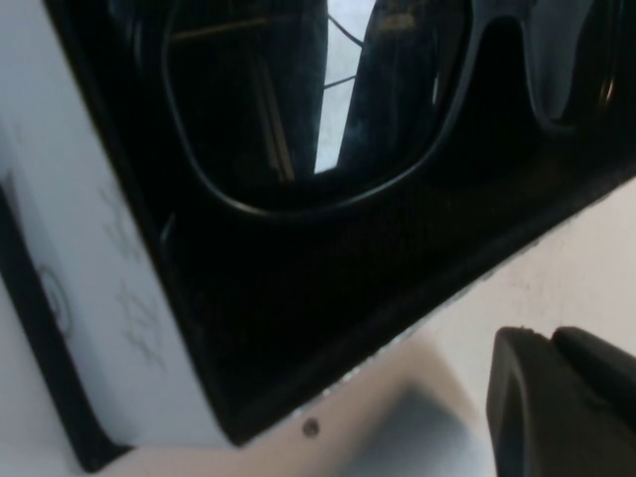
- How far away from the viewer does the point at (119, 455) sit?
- Roughly 85 millimeters.
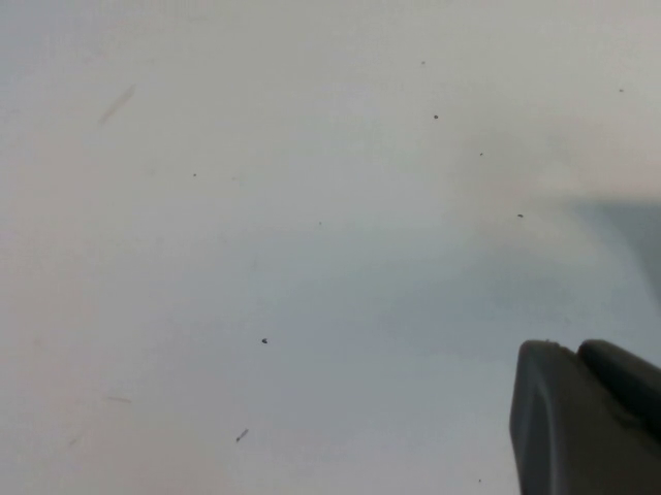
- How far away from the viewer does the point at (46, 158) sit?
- Roughly 362 millimeters.
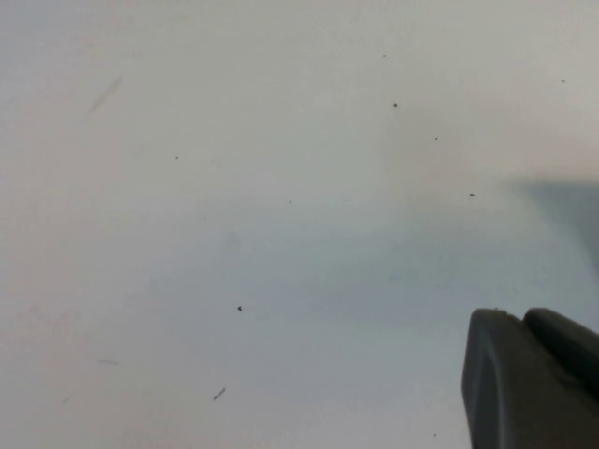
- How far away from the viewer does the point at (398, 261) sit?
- Roughly 295 millimeters.
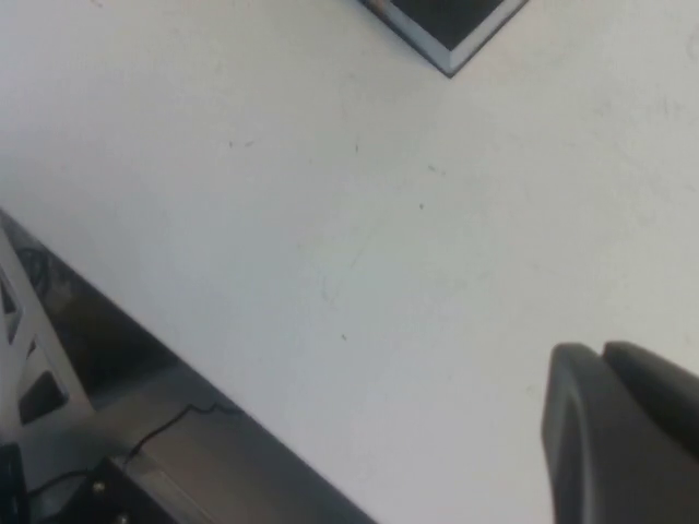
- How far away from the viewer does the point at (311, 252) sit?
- Roughly 405 millimeters.
